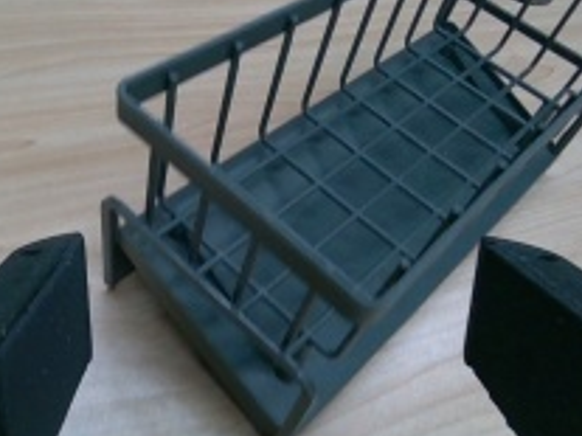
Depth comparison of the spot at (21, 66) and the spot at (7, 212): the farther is the spot at (21, 66).
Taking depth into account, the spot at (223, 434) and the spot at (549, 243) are 19.4 centimetres apart.
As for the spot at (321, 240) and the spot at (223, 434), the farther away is the spot at (321, 240).
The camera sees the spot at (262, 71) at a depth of 34.8 centimetres.
